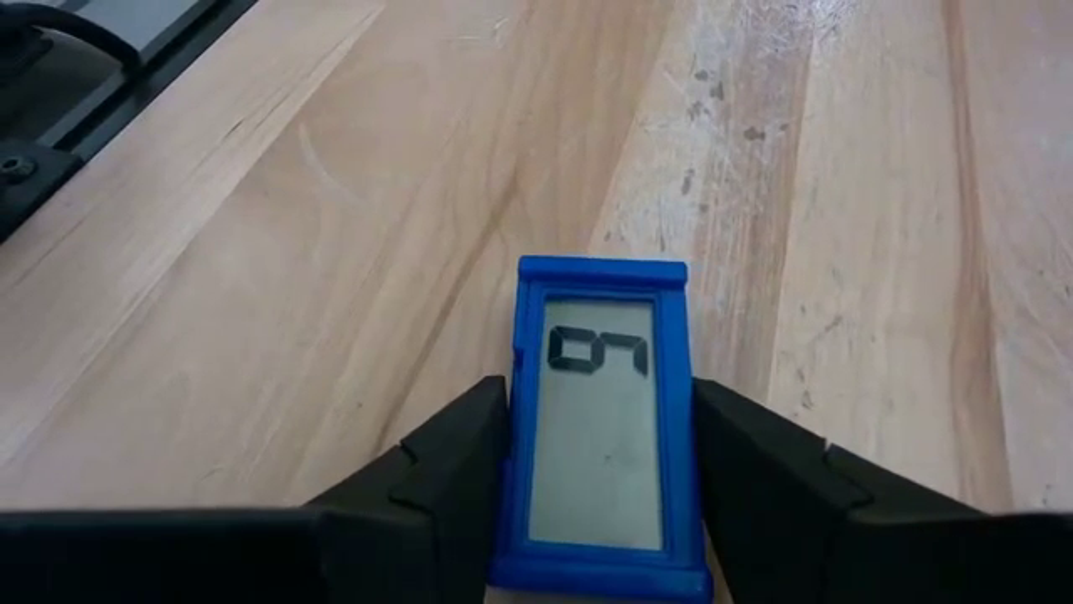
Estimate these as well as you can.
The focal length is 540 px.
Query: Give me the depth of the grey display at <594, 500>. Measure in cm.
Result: ~9 centimeters
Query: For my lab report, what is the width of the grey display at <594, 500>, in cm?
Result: ~2 centimeters
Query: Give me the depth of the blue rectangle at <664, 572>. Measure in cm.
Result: ~8 centimeters
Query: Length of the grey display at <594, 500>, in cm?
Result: ~4 centimeters
